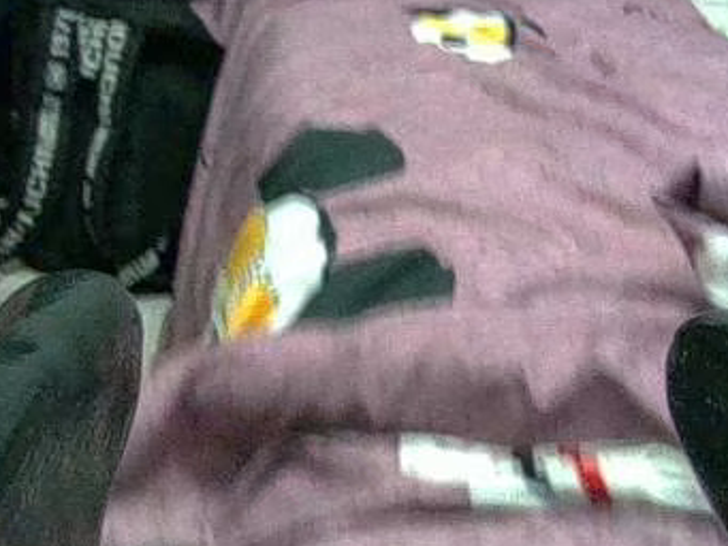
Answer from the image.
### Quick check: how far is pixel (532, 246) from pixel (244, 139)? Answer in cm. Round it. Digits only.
28

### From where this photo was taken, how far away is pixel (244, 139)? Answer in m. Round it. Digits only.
0.64

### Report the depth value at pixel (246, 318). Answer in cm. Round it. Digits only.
45

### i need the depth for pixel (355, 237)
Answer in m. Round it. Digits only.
0.44

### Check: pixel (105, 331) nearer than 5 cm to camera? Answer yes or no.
no

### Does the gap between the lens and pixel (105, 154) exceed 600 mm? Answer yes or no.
yes

